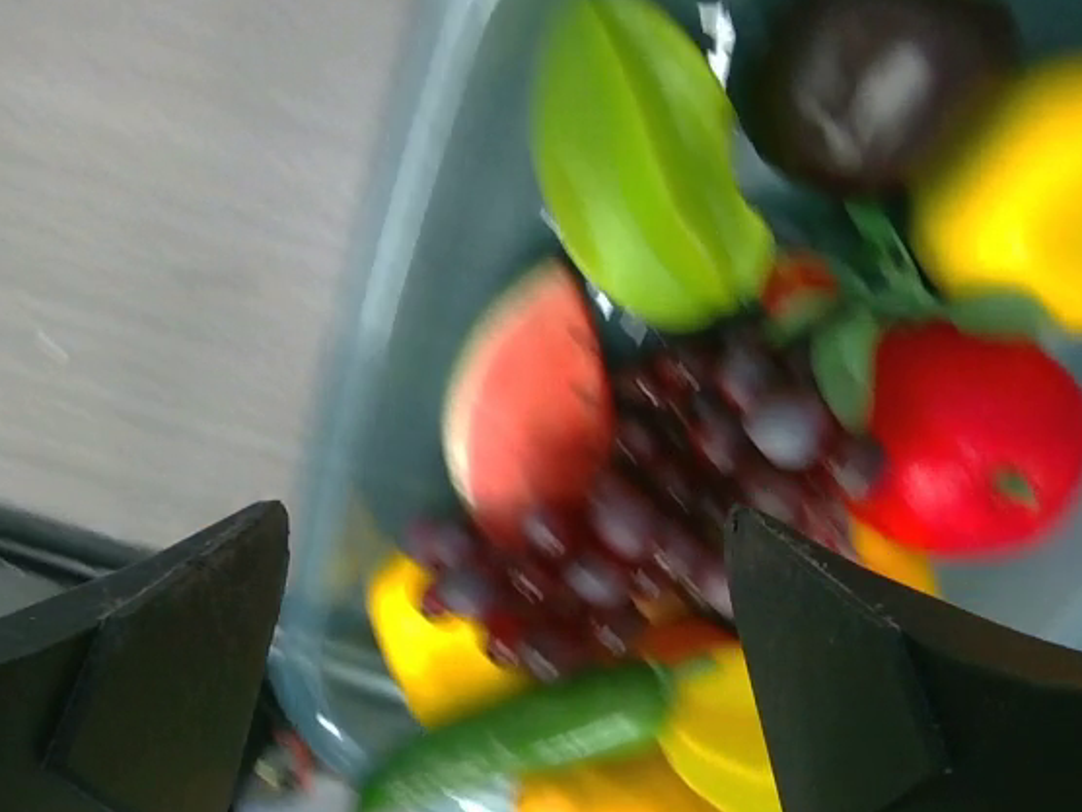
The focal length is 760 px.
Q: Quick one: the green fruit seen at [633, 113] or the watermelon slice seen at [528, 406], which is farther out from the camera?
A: The watermelon slice
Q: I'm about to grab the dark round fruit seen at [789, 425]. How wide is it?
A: Approx. 2.2 centimeters
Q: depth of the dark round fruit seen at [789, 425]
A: Approx. 20.3 centimeters
